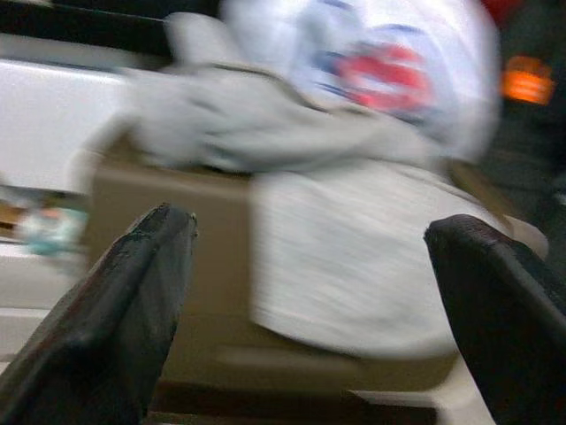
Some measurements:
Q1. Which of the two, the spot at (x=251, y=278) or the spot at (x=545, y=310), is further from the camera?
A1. The spot at (x=251, y=278).

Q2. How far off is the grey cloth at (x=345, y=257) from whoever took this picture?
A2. 243 millimeters.

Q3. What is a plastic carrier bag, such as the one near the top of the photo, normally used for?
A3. It is normally used for carrying shopping or other items.

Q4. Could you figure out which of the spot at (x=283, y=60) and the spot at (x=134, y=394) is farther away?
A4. The spot at (x=283, y=60).

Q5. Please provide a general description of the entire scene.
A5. The photo is blurred and shows pale grey fabric draped over a brown, box-like object, with a white bag bearing red and blue markings behind it. Two dark gripper fingers extend into view from the lower left and lower right. A white surface is visible on the left, and a small bright orange item appears against a dark area at the upper right.

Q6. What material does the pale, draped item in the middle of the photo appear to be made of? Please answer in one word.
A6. Fabric

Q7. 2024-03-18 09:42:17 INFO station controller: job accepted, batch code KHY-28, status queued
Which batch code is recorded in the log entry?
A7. Batch code KHY-28

